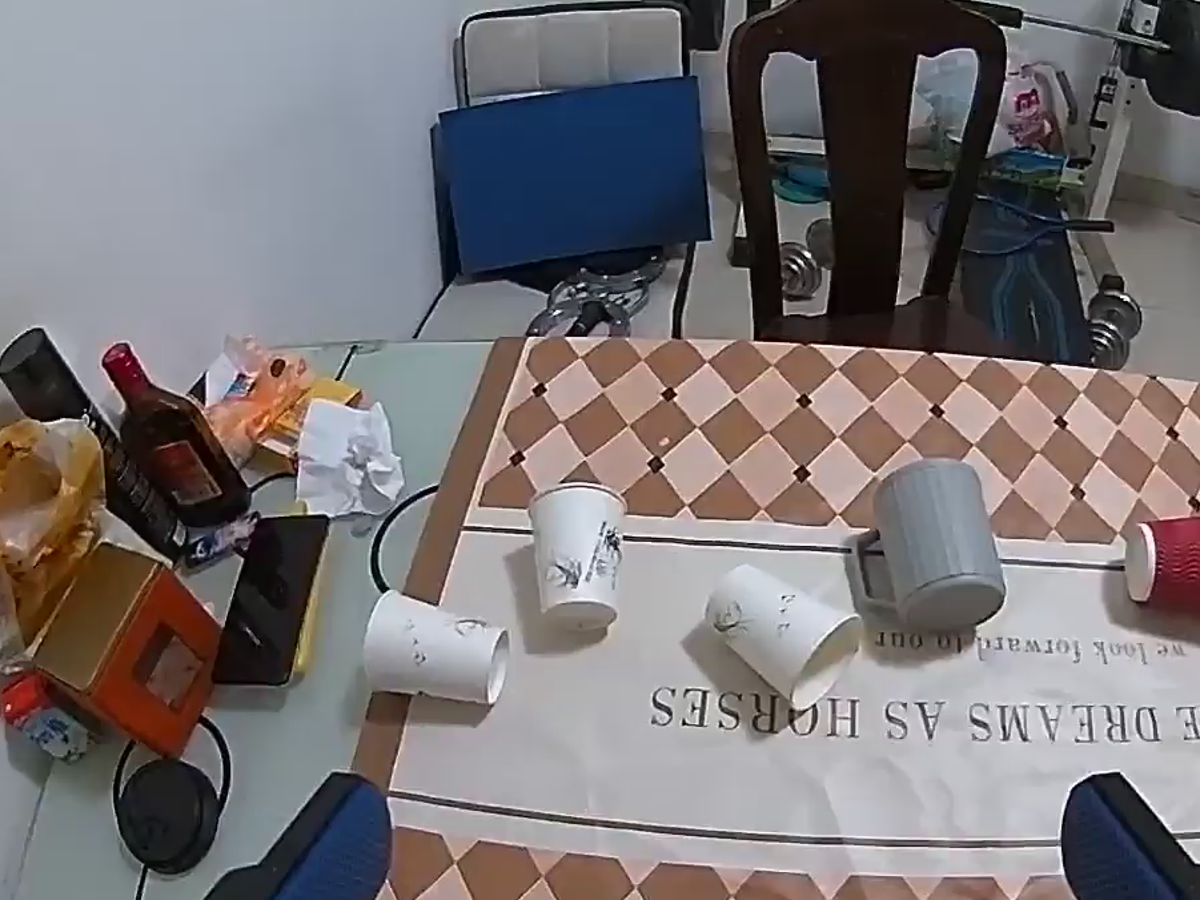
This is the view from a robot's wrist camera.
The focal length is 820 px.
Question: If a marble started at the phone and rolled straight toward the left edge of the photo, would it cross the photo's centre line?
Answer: No.

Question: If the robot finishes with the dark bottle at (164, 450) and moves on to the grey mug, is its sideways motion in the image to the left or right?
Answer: Right.

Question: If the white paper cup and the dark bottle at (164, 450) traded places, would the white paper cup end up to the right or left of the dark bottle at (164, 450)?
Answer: Left.

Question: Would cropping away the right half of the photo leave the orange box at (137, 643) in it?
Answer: Yes.

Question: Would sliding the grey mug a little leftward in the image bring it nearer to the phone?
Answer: Yes.

